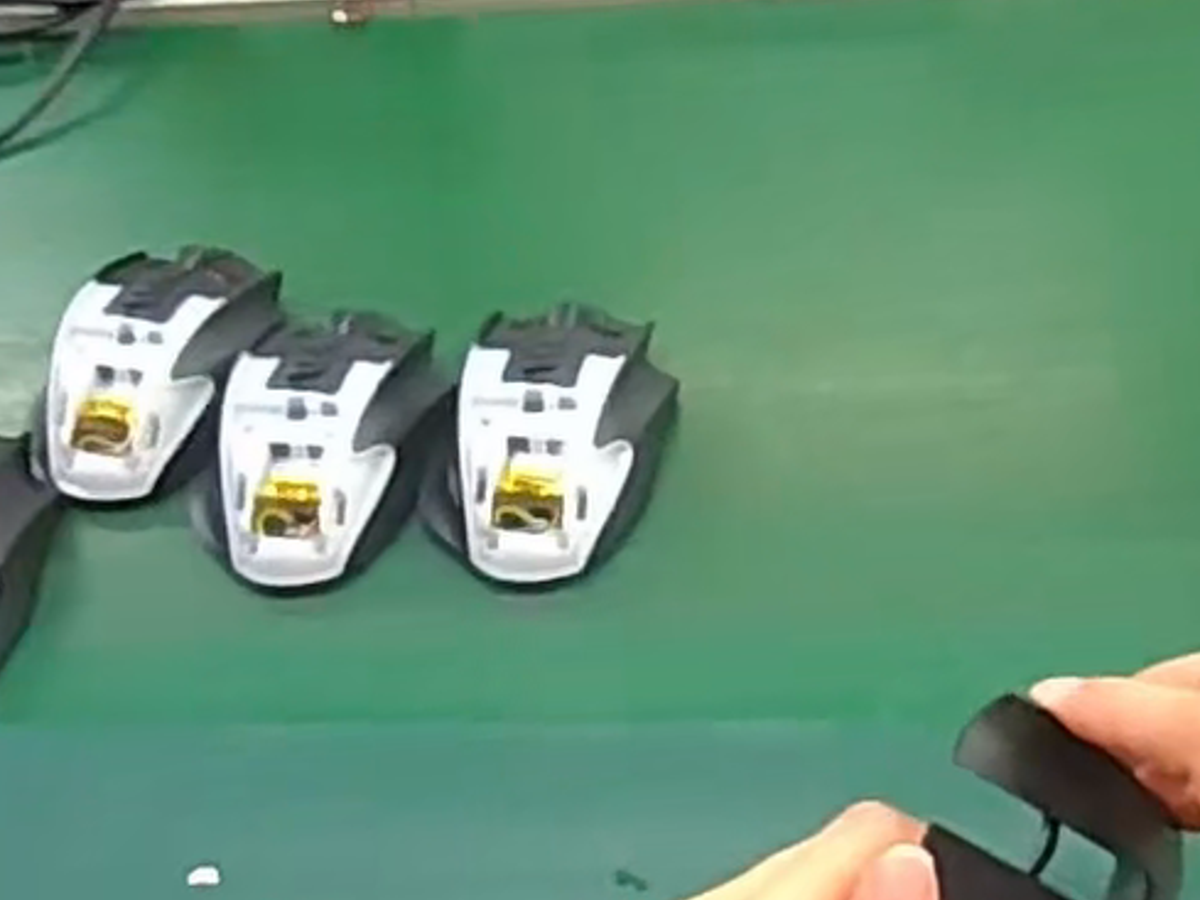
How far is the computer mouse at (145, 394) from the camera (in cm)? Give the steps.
Endpoints: (224, 251), (70, 503)
Physical span ~ 10.6 cm
Apparent span = sqrt((224 - 70)**2 + (503 - 251)**2) = 295 px
Focal length ~ 1600 px
Distance from the camera = focal length * physical span / apparent span = 1600 * 10.6 / 295 = 57.5 cm
